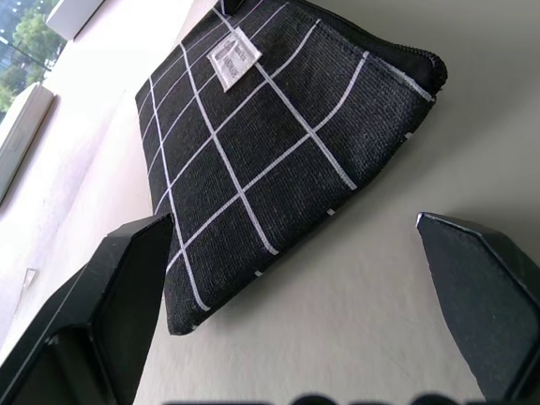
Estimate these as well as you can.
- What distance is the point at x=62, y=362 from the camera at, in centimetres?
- 5.8 cm
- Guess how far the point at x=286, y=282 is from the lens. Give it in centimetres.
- 12.8 cm
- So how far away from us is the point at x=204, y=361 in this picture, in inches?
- 5.3 in
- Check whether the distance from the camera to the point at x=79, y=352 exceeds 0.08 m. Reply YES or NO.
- NO
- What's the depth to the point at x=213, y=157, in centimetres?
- 16.1 cm
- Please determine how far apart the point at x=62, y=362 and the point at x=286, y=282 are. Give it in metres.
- 0.081 m
